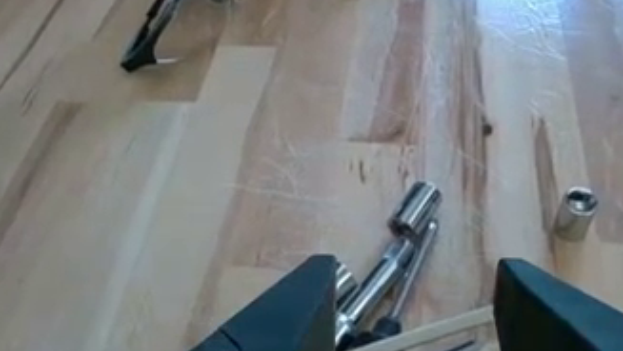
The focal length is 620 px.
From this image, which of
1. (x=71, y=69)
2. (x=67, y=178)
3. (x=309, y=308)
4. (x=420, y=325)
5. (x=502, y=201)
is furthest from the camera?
(x=71, y=69)

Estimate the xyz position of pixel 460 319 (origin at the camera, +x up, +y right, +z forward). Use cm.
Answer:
(-6.0, 6.2, 25.5)

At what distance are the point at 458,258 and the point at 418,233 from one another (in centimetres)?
2.2

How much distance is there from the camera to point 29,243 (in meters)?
0.316

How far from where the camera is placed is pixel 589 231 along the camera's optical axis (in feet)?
0.943

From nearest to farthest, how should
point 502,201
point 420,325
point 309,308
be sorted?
point 309,308 < point 420,325 < point 502,201

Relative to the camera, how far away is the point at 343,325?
25.7cm

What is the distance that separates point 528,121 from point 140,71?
238 mm

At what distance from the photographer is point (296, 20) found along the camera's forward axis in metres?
0.413

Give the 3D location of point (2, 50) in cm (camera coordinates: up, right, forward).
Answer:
(8.3, -20.5, 42.1)

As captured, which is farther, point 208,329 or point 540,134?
point 540,134

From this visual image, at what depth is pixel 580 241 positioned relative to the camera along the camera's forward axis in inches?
11.19

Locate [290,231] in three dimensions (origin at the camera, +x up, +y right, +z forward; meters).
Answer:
(-0.028, -0.010, 0.305)

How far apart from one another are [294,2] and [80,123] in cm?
16.2

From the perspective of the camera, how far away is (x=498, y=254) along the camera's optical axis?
285 millimetres

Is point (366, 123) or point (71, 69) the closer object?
point (366, 123)

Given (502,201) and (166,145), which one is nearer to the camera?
(502,201)

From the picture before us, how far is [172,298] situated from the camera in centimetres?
28.7

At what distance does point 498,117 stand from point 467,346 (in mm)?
140

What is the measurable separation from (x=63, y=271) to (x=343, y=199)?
0.141 m

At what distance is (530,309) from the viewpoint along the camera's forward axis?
3.31 inches

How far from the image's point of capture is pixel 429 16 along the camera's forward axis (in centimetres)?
40.3

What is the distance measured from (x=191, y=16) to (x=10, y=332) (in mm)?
235
